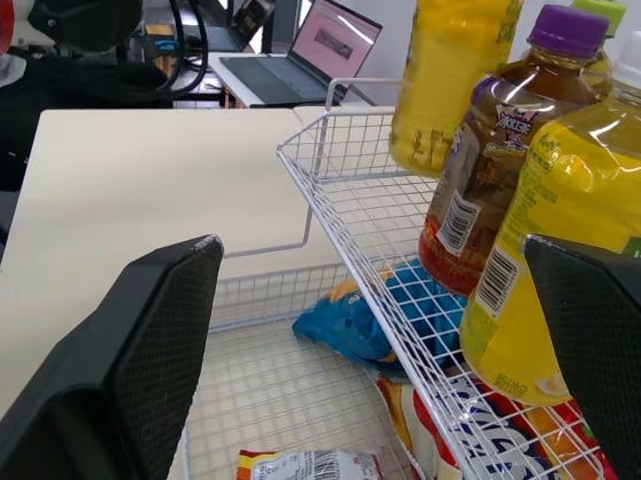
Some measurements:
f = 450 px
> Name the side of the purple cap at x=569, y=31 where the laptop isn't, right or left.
Right
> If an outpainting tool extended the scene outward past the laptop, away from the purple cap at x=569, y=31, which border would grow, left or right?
Left
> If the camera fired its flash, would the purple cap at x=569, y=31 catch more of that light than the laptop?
Yes
